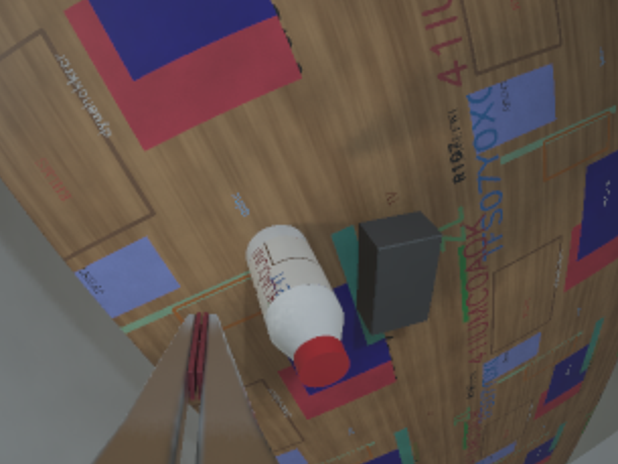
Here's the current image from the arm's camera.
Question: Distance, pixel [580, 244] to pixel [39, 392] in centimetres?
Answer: 76.9 centimeters

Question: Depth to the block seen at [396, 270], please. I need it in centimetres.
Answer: 33.0 centimeters

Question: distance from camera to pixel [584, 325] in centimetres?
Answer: 56.2 centimeters

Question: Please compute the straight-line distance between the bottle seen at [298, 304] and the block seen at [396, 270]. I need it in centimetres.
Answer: 10.5 centimeters

